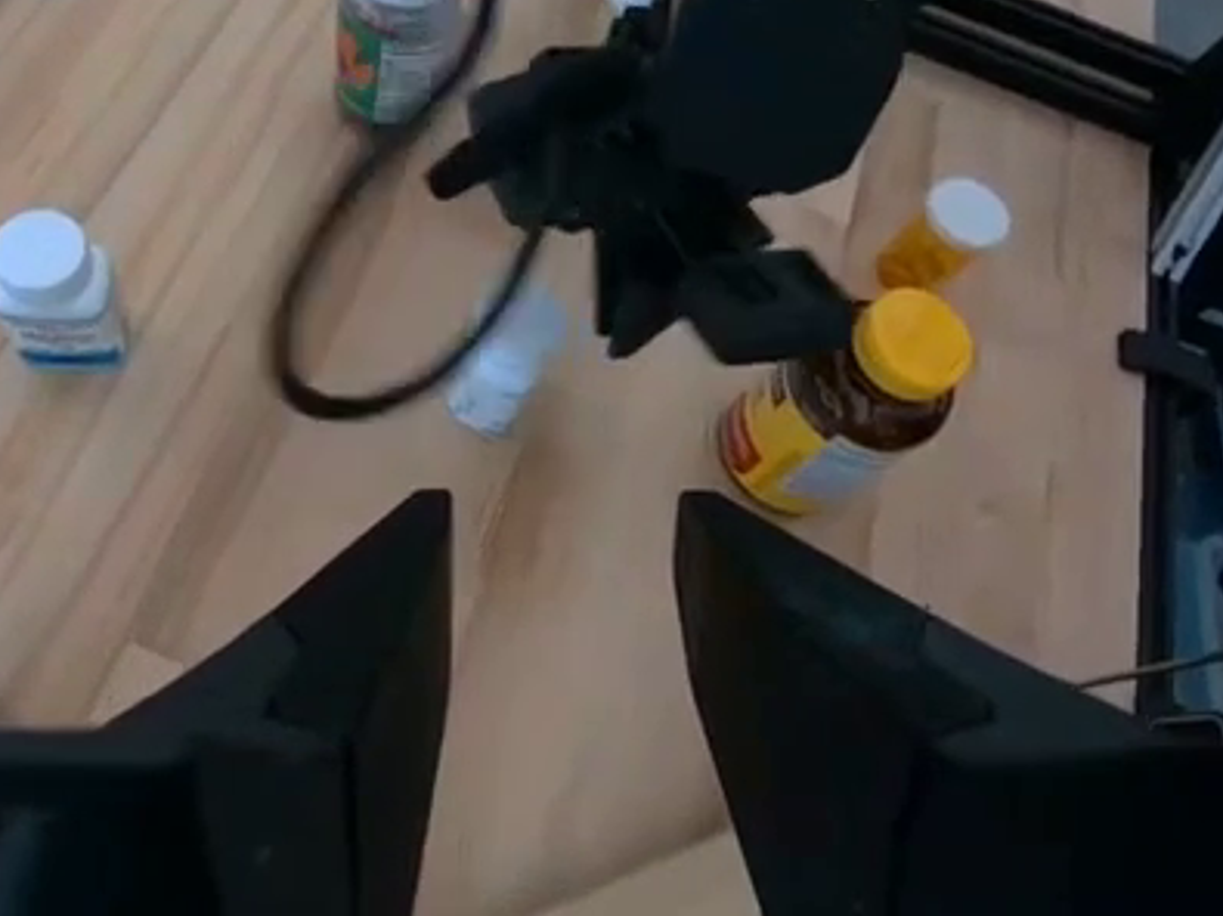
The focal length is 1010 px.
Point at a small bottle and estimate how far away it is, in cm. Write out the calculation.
Pixel: (958, 227)
Edge pixels: (877, 277), (996, 194)
Span in the image = √((996 - 877)² + (277 - 194)²) = 145 px
True span ≈ 7.8 cm
Distance from the camera = focal length × true span / span in the image = 1010 × 7.8 / 145 = 54.3 cm
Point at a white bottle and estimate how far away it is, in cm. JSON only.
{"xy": [51, 270], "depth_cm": 41.9}
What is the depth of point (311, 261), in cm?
53.3
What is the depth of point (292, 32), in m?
0.60
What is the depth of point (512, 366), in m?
0.48
